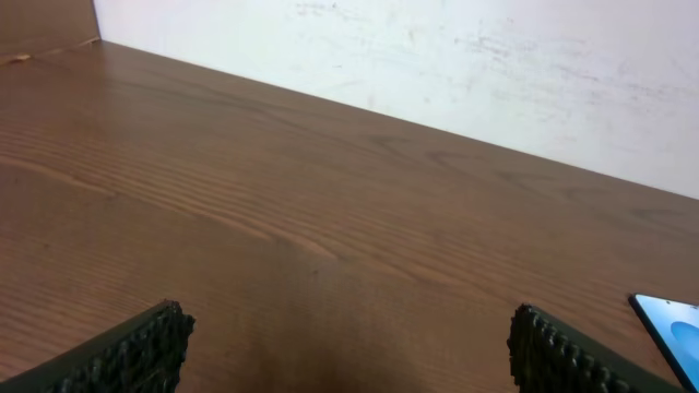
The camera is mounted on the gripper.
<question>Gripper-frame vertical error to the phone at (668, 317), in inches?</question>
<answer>You'd move 7.0 in down.</answer>
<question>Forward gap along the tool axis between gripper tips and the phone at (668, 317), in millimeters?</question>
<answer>Close to 181 mm.</answer>
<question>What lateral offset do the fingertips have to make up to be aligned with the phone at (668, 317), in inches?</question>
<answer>Maybe 11.9 in right.</answer>
